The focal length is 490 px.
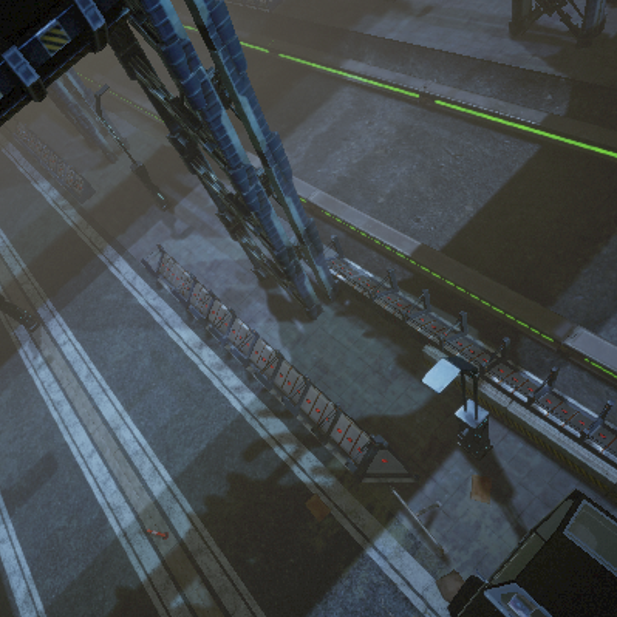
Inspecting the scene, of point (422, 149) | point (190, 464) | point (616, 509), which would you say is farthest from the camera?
point (422, 149)

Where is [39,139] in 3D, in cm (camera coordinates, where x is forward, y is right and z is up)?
(2542, -1506, 941)

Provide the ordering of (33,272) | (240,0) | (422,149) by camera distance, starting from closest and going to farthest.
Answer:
(422,149) < (33,272) < (240,0)

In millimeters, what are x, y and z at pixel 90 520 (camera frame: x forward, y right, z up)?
(14545, -6732, -6474)

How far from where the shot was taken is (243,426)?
1486 cm

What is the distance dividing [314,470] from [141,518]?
5352 millimetres

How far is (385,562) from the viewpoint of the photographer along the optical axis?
40.1ft

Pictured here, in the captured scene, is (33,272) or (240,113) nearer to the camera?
(240,113)

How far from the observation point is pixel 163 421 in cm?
1565

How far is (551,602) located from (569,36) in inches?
748

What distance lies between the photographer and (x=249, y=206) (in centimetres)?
1144

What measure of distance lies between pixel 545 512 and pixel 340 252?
29.3ft

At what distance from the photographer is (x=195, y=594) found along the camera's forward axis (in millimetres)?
12784

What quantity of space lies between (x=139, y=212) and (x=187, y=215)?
2.73m

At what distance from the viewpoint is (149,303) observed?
1842 centimetres

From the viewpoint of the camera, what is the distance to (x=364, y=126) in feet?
71.4

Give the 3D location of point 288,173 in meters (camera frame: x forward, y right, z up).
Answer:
(11.66, -0.55, 3.20)

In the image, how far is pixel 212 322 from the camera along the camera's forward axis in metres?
16.8

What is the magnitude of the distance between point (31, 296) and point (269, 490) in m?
14.4

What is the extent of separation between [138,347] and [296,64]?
17.1 metres

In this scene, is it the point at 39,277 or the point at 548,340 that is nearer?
the point at 548,340

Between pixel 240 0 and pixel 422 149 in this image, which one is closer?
pixel 422 149

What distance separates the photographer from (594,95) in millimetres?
18131
